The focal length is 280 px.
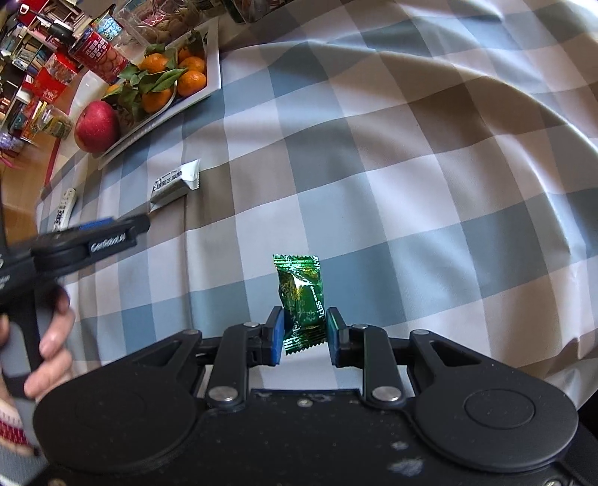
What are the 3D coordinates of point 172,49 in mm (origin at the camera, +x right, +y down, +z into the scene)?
(-206, -300, 311)

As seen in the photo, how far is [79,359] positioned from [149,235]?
25.5 cm

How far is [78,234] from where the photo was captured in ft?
0.417

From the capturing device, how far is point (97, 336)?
0.289m

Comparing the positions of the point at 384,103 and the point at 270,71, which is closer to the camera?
the point at 384,103

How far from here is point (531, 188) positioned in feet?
0.565

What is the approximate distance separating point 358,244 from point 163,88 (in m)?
0.292

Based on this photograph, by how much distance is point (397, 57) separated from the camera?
0.714 feet

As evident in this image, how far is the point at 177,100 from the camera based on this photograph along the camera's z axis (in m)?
0.301

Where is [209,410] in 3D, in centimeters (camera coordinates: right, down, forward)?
(-2.1, 3.5, 5.0)

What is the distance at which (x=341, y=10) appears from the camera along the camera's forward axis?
9.96 inches

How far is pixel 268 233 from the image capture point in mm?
244

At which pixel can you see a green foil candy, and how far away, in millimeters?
[301,295], 136 millimeters

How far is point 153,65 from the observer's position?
27.5 centimetres

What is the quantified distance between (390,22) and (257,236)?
28.4 centimetres

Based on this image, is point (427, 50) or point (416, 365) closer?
point (416, 365)

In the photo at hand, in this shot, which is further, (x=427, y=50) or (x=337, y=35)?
(x=337, y=35)

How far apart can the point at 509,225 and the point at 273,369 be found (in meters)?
0.228
